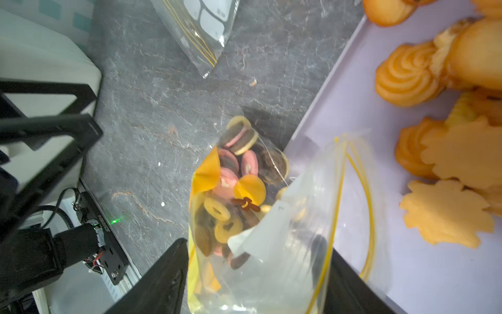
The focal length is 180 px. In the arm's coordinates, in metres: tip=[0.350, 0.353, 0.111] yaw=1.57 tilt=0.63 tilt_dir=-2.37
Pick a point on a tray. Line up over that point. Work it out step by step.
Tray: pixel (447, 278)
Going straight down, the gripper lands at: (290, 202)
Offset right in the picture ≈ 0.116 m
Offset up in the picture ≈ -0.036 m
Picture right, in the arm's axes = (cos(yaw), sin(yaw)) = (cos(1.57), sin(1.57)) = (0.001, 1.000)
Picture up, in the arm's axes = (-sin(yaw), cos(yaw)) = (-1.000, 0.001)
Move = offset right × picture right + offset up × picture up = 0.116 × (0.001, 1.000) + (-0.036) × (-1.000, 0.001) = (0.036, 0.116) m
Goal = tip + move = (0.350, 0.353) + (0.036, 0.116) = (0.386, 0.469) m
Length of the move = √(0.036² + 0.116²) = 0.121 m
Lined up to begin with (within 0.02 m)? 0.121 ≥ 0.02, so no
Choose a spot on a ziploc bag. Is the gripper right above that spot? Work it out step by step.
Ziploc bag: pixel (197, 21)
Going straight down, the gripper lands at: (290, 202)
Offset right in the picture ≈ -0.098 m
Offset up in the picture ≈ 0.182 m
Picture right, in the arm's axes = (cos(yaw), sin(yaw)) = (cos(1.57), sin(1.57)) = (0.001, 1.000)
Picture up, in the arm's axes = (-sin(yaw), cos(yaw)) = (-1.000, 0.001)
Move = offset right × picture right + offset up × picture up = -0.098 × (0.001, 1.000) + 0.182 × (-1.000, 0.001) = (-0.182, -0.098) m
Goal = tip + move = (0.350, 0.353) + (-0.182, -0.098) = (0.168, 0.255) m
Length of the move = √((-0.182)² + (-0.098)²) = 0.207 m
Lined up (within 0.02 m)? 0.207 ≥ 0.02, so no
